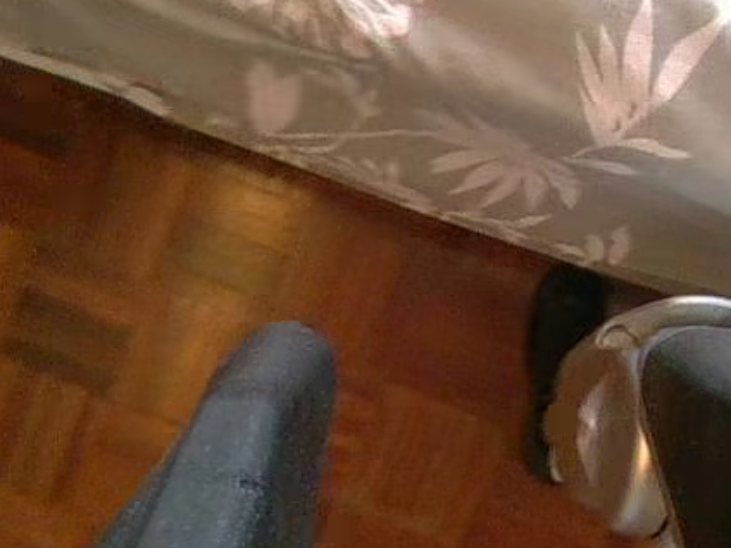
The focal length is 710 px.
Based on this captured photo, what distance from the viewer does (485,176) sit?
1.100 feet

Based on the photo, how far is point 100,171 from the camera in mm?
779

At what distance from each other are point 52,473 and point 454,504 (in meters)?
0.442

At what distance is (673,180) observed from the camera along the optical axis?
26.6 centimetres

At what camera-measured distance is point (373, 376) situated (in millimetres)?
702

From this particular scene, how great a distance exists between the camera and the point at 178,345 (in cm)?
75.2

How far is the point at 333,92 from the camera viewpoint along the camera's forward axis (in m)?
0.329

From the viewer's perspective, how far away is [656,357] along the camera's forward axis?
0.101 meters

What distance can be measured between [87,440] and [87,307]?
144 millimetres

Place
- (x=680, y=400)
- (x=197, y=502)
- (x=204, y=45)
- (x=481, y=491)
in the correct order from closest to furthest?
1. (x=197, y=502)
2. (x=680, y=400)
3. (x=204, y=45)
4. (x=481, y=491)

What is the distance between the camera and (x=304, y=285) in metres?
0.718

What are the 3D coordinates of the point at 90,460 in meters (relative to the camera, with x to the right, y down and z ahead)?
(-0.297, 0.204, 0.777)

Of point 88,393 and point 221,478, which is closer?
point 221,478

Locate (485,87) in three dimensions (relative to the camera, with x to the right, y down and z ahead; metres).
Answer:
(0.047, -0.073, 0.277)

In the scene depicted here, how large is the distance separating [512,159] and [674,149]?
0.246 feet

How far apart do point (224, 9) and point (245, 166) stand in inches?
17.05

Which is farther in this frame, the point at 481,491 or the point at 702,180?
the point at 481,491

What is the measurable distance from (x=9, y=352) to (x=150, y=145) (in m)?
0.279

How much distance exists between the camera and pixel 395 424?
69.9 centimetres

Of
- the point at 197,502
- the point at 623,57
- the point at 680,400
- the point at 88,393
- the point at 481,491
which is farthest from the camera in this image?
the point at 88,393

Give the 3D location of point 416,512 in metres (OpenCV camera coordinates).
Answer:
(0.051, 0.243, 0.696)

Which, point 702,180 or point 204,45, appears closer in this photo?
point 702,180

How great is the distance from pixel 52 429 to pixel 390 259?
0.420 m
